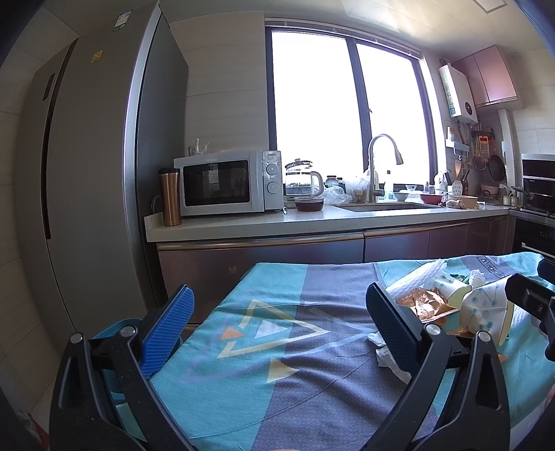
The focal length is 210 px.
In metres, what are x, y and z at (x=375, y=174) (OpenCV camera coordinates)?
(0.603, -0.313, 1.218)

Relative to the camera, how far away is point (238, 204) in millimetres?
829

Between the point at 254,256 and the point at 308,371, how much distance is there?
0.502 metres

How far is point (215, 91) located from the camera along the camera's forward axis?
3.561 ft

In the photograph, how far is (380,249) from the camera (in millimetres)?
730

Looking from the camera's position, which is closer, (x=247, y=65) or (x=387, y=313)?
(x=387, y=313)

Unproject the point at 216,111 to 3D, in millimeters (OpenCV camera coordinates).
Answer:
(-370, -676, 1112)

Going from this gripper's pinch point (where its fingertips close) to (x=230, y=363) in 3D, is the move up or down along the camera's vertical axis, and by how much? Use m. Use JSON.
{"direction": "down", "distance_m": 0.128}

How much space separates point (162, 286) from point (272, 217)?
50.2cm

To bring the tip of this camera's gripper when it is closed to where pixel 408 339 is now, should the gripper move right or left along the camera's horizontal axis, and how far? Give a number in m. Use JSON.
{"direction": "right", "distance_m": 0.050}

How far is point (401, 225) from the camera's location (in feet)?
2.394

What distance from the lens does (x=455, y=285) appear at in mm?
250

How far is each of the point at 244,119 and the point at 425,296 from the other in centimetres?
123.1

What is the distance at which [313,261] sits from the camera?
70.6 cm

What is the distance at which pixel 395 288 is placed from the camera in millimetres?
289

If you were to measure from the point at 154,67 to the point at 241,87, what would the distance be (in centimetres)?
63.6

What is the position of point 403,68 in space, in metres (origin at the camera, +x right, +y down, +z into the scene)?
(1.139, -1.426, 1.308)

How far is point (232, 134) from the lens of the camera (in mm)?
1150

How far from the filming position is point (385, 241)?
0.728m

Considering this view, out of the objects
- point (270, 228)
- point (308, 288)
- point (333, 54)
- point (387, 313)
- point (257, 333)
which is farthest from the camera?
point (333, 54)

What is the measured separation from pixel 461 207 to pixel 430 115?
1125 mm

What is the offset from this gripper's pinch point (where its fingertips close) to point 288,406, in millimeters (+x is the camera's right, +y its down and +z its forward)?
(9, 139, 19)

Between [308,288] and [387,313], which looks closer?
[387,313]

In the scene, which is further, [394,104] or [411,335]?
[394,104]

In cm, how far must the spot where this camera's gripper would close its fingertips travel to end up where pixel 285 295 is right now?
26.7

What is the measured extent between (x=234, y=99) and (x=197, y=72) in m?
0.335

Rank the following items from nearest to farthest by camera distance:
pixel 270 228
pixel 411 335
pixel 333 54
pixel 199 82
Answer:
pixel 411 335, pixel 270 228, pixel 199 82, pixel 333 54
